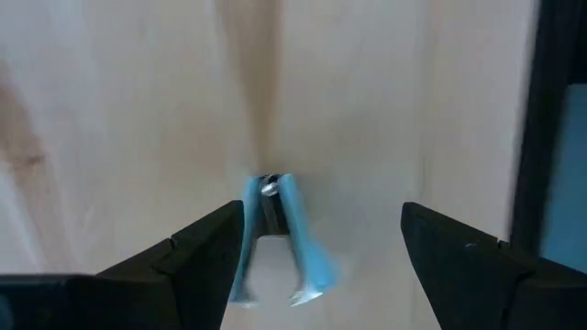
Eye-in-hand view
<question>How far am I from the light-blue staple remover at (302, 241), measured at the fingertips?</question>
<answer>It measures 0.019m.</answer>
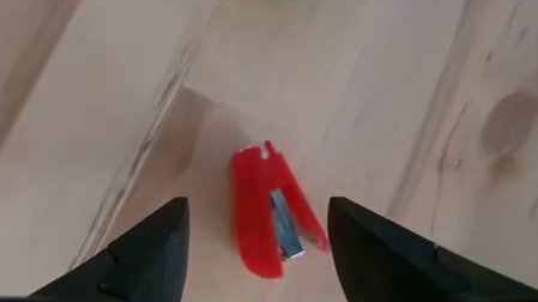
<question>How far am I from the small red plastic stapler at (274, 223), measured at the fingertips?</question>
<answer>It measures 0.007m.</answer>
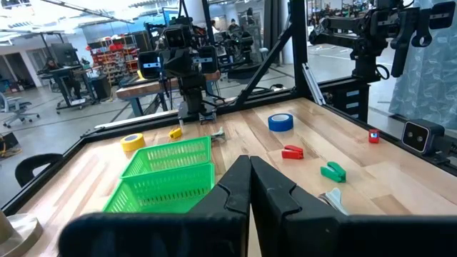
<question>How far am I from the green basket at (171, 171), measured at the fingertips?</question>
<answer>It measures 0.292m.</answer>
